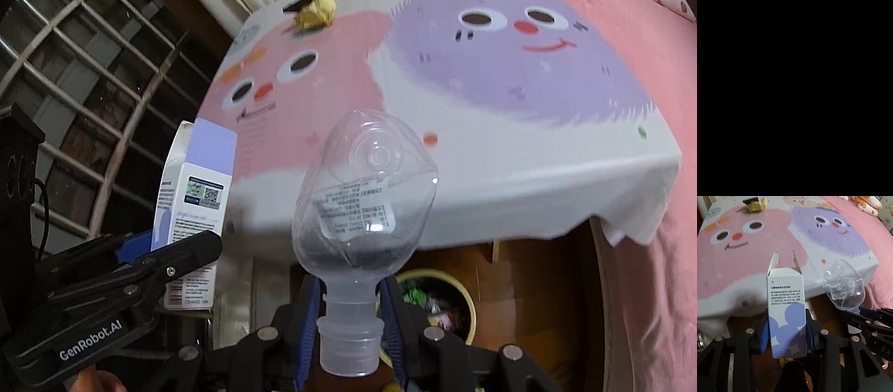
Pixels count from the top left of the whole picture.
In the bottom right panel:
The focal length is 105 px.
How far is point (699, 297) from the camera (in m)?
0.186
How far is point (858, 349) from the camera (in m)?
0.051
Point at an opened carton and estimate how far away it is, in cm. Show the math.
Location: (786, 306)
Endpoints: (767, 304), (805, 302)
Size in pixels = sqrt((805 - 767)**2 + (304 - 302)**2) = 38 px
Real size ~ 3.5 cm
Depth = focal length * real size / size in pixels = 105 * 3.5 / 38 = 9.7 cm
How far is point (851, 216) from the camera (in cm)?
70.9
